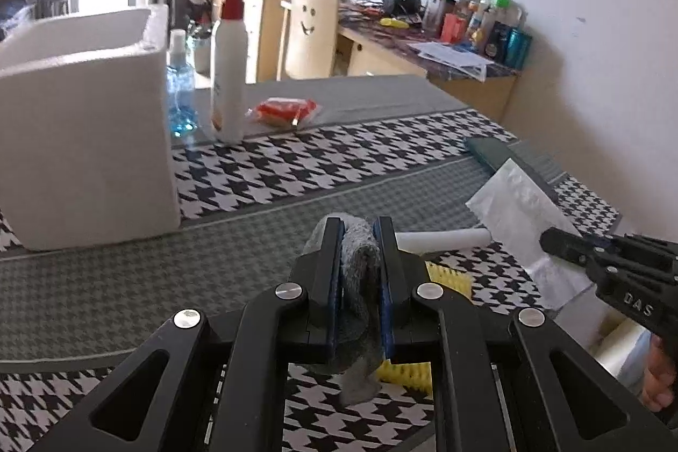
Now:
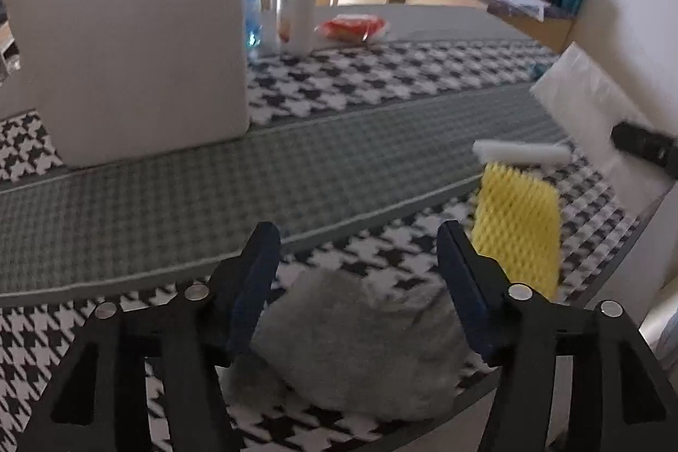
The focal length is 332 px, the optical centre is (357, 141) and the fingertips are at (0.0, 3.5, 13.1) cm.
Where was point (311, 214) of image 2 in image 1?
[232, 309]
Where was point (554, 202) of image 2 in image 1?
[467, 287]
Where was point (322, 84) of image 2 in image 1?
[250, 175]
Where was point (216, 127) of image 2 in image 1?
[151, 224]
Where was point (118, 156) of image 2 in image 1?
[68, 245]
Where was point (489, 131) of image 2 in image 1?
[409, 219]
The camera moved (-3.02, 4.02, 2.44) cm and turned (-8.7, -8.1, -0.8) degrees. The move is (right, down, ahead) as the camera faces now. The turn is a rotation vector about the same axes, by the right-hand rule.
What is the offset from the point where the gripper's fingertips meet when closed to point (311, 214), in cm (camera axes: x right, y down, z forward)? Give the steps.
In image 1: (232, 309)
Lens distortion: too large to triangulate
Depth ~ 20.9 cm
Right of the camera = (x - centre x) * depth / focal length = (311 - 357) * 20.9 / 332 = -2.9 cm
Down from the camera = (y - centre y) * depth / focal length = (214 - 141) * 20.9 / 332 = 4.6 cm
Offset = (right, down, depth) - fingertips = (-2.9, 4.6, 20.9) - (0.0, 3.5, 13.1) = (-2.9, 1.1, 7.8) cm
Is that point where the fingertips would close? no
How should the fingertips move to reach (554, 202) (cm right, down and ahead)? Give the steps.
In image 1: (467, 287)
Lens distortion: too large to triangulate
Depth ~ 22.3 cm
Right of the camera ~ 15.3 cm
Down from the camera ~ 4.8 cm
Offset = (right, down, depth) - fingertips = (15.3, 4.8, 22.3) - (0.0, 3.5, 13.1) = (15.3, 1.3, 9.2) cm
Is that point where the fingertips would close? no
